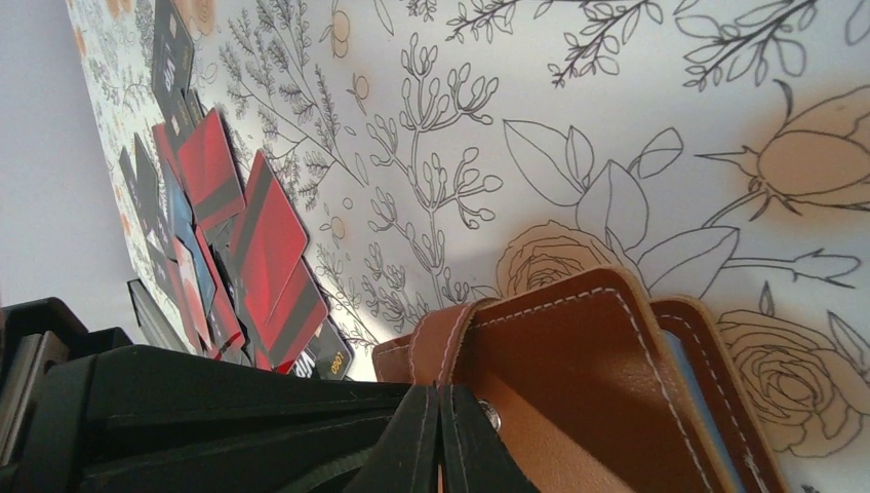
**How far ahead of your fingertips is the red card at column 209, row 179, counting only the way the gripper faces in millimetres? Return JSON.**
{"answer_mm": 171}

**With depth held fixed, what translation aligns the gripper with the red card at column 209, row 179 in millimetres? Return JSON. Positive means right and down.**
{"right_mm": -138, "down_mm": 0}

